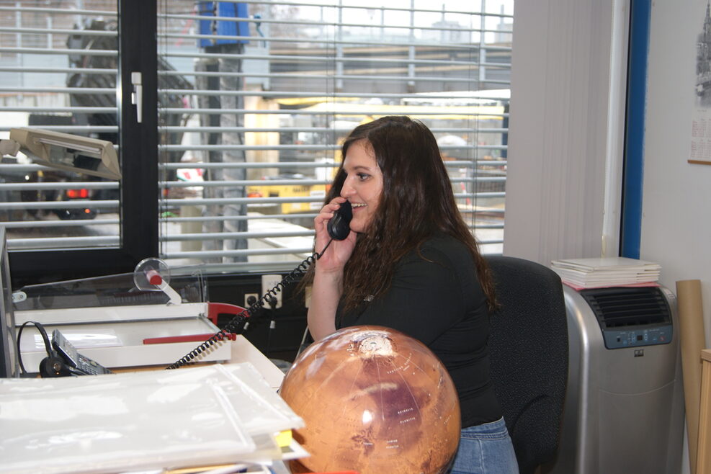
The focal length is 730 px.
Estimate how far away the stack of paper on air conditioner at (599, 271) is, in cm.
261.7
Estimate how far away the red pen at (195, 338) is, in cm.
169.6
